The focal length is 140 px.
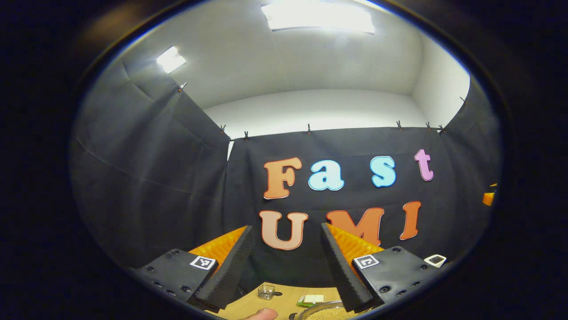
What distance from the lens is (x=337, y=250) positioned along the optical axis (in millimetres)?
78

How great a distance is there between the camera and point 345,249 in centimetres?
7.7
